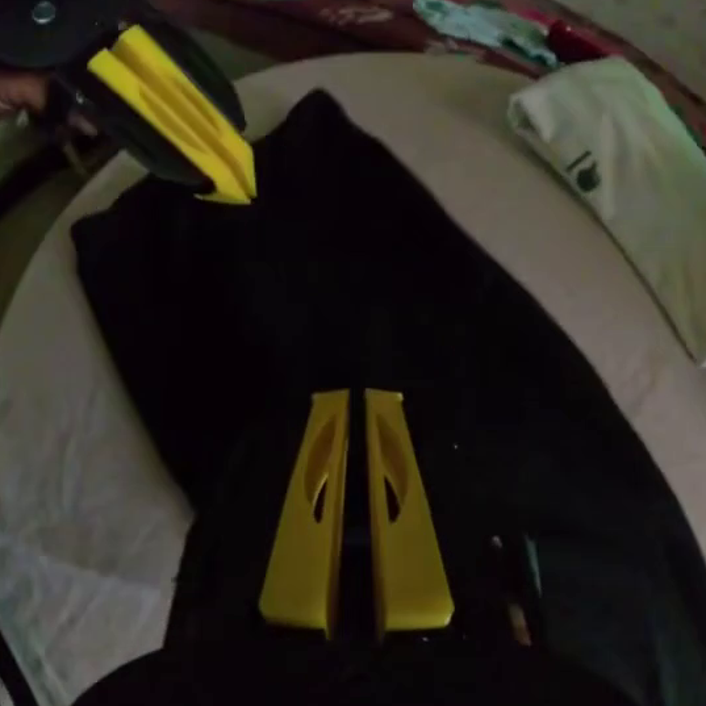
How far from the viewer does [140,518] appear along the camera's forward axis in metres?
0.232

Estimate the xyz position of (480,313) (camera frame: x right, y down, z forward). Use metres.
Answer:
(0.112, -0.036, 0.317)

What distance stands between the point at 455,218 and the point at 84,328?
38.6cm

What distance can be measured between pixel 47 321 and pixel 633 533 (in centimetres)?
58.5

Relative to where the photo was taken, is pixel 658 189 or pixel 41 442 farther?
pixel 658 189

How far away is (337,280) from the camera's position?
31.7 centimetres

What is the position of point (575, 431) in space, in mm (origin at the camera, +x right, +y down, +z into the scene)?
(194, 64, 284)

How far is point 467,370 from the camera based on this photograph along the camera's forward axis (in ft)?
0.971

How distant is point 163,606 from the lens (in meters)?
0.207

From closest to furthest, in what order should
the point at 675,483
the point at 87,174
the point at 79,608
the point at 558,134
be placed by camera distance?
the point at 79,608, the point at 675,483, the point at 558,134, the point at 87,174

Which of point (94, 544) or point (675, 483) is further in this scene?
point (675, 483)

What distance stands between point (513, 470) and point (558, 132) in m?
0.430

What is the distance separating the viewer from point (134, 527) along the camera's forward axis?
0.229 metres

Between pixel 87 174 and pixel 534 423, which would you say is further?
pixel 87 174

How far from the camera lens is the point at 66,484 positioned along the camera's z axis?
0.766 feet

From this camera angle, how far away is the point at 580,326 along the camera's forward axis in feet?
1.149

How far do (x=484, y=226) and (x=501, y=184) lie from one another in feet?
0.292

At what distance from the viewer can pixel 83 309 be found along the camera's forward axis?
0.297 m

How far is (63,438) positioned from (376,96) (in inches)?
22.49

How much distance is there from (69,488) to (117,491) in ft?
0.156

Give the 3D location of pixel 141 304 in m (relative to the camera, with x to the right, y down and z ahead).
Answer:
(-0.184, -0.046, 0.294)

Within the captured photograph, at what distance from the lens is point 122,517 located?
0.757ft

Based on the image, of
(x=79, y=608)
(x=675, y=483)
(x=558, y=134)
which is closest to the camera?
(x=79, y=608)
